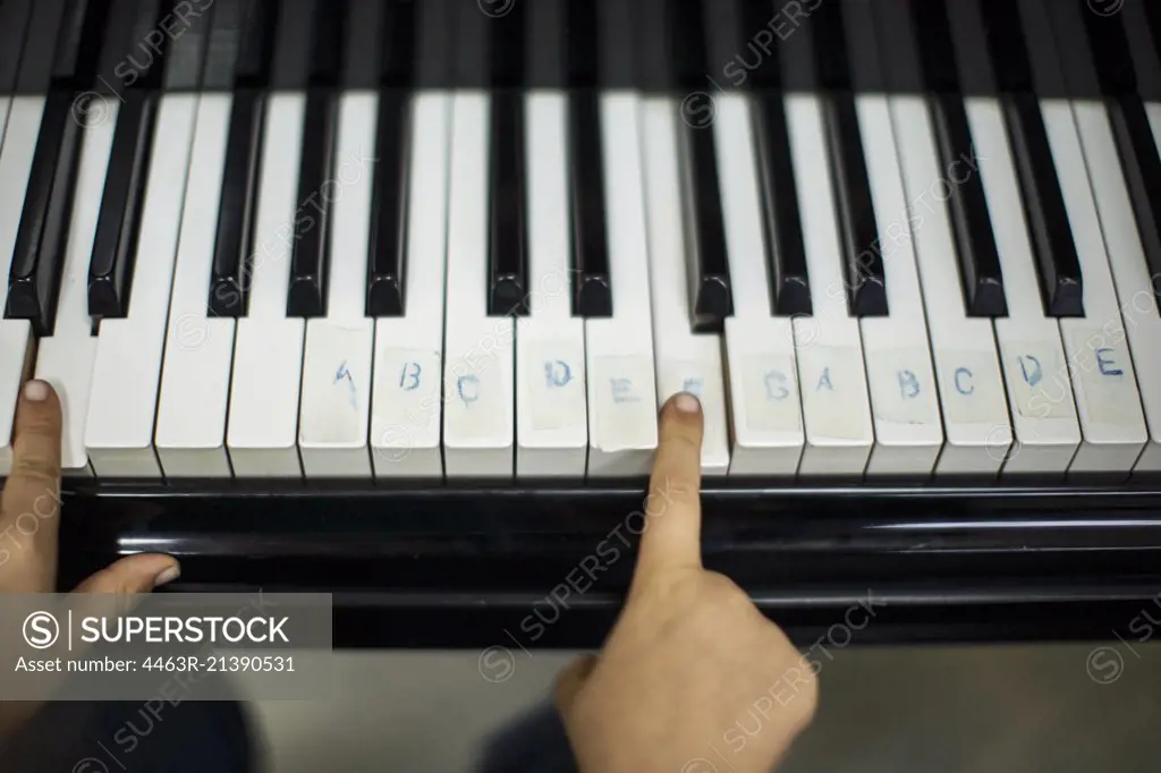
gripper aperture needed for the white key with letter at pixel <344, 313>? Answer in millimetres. 22
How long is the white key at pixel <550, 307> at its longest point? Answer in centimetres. 13.3
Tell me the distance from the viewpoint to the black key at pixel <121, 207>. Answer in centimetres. 58.5
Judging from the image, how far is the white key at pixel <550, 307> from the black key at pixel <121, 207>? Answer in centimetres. 16.0
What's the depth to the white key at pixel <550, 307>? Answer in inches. 22.5
